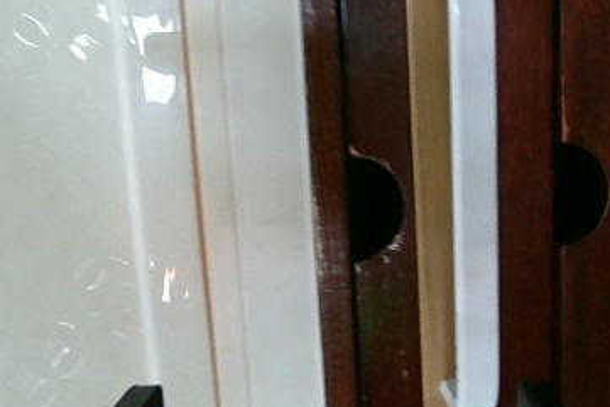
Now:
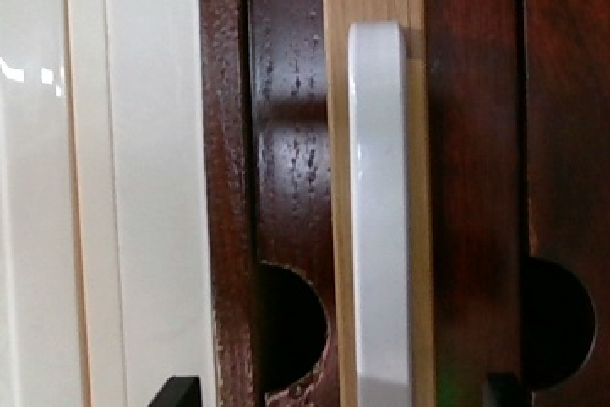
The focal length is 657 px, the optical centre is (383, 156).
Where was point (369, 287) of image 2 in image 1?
[466, 164]
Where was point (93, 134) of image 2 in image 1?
[204, 51]
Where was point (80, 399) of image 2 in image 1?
[196, 280]
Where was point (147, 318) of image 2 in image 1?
[254, 208]
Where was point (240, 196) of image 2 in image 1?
[336, 101]
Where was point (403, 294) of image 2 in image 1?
[491, 168]
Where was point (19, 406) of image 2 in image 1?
[141, 290]
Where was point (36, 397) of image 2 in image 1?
[157, 282]
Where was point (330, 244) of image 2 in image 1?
[407, 138]
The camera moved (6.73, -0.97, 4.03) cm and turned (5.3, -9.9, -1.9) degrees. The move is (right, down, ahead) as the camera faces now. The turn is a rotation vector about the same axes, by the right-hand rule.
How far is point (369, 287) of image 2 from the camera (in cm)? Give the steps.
In image 1: (466, 164)
Lens distortion: small
Corrected for the turn = (466, 164) rotated by (-5.3, 9.9, 1.9) degrees = (585, 231)
Disparity in x = 585 − 369 = 216 px
Pixels from centre = 585 − 383 = 202 px
Depth = (focal length × move right − pixels from centre × move ahead) ÷ disparity = (657 × 6.73 − 202 × 4.03) ÷ 216 = (4421.61 − 814.06) ÷ 216 = 3607.55 ÷ 216 = 16.7 cm
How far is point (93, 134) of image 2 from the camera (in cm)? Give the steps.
In image 1: (204, 51)
Lens distortion: small
Corrected for the turn = (204, 51) rotated by (-5.3, 9.9, 1.9) degrees = (325, 111)
Disparity in x = 325 − 93 = 232 px
Pixels from centre = 325 − 383 = -58 px
Depth = (focal length × move right − pixels from centre × move ahead) ÷ disparity = (657 × 6.73 − (-58) × 4.03) ÷ 232 = (4421.61 − (-233.74)) ÷ 232 = 4655.35 ÷ 232 = 20.1 cm
